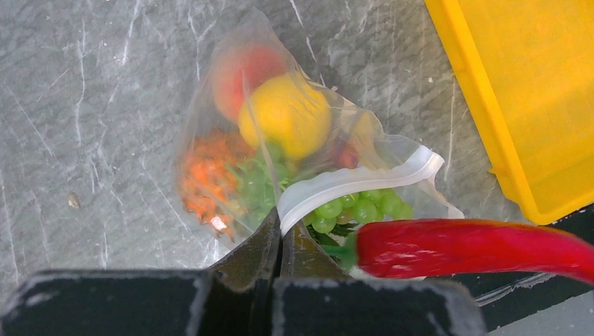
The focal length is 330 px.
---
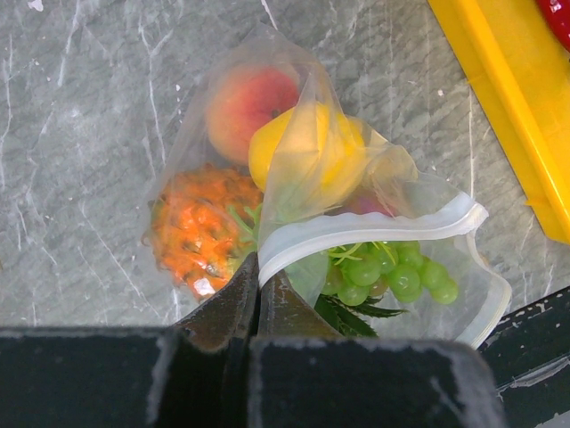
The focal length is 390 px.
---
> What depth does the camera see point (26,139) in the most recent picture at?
About 13.1 inches.
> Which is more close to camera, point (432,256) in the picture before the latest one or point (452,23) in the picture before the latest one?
Point (432,256) in the picture before the latest one.
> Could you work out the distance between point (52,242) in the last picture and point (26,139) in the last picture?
About 3.6 inches.
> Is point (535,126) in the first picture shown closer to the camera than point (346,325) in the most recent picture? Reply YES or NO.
NO.
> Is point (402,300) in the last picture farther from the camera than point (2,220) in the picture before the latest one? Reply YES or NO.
NO.
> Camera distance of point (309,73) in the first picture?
About 14.4 inches.
